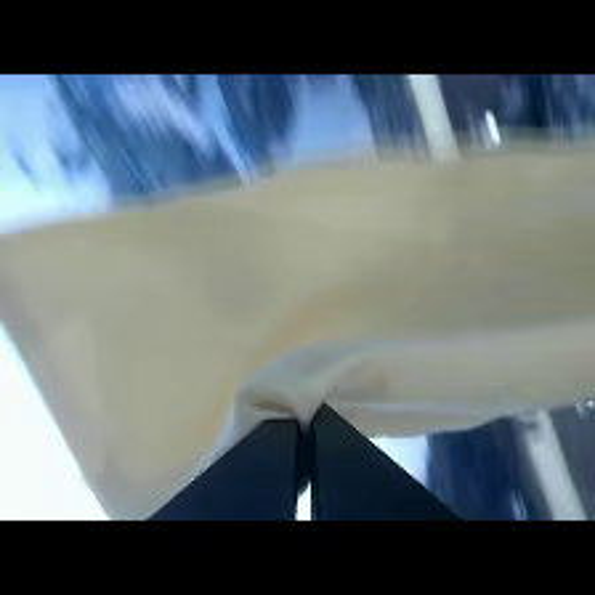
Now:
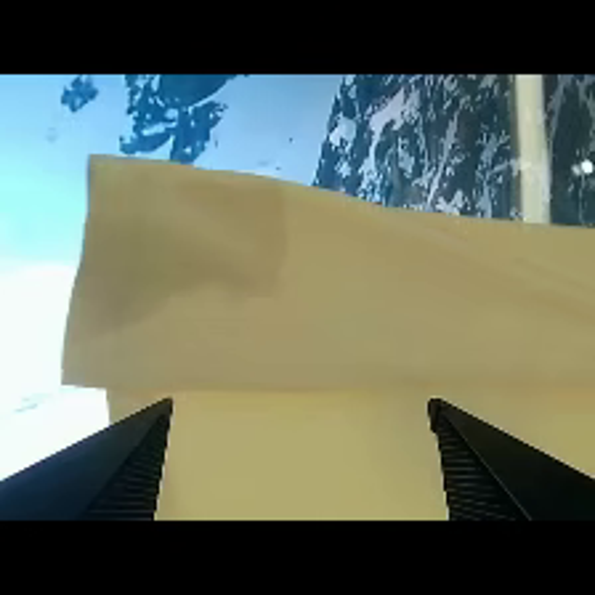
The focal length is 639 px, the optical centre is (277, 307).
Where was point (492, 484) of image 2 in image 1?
on the gripper
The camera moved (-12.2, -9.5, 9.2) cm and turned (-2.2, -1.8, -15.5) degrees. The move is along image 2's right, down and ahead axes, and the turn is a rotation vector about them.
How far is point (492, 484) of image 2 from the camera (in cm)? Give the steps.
Match in image 1: it moves with the camera, so can't triangulate
Estimated depth: about 8.6 cm
